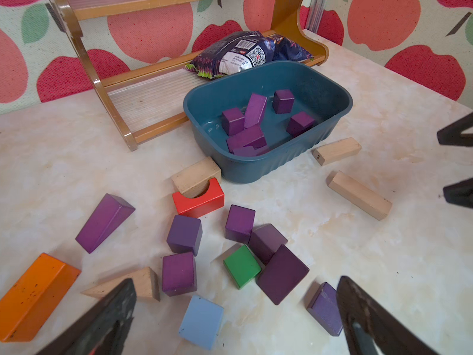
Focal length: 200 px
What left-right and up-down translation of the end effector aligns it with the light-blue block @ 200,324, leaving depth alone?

left 27 mm; down 92 mm

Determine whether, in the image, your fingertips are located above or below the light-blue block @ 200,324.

above

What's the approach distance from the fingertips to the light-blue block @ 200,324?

around 32 mm

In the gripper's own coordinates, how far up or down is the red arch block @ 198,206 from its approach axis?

down 50 mm

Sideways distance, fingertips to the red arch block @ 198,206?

left 41 mm

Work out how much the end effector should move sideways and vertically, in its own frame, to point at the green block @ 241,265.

right 9 mm; down 86 mm

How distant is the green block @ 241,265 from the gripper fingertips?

around 119 mm

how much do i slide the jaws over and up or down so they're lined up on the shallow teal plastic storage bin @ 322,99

right 153 mm; up 40 mm

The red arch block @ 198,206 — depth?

around 234 mm

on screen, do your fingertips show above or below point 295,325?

above

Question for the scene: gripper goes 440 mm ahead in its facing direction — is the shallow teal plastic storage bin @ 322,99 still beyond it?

no

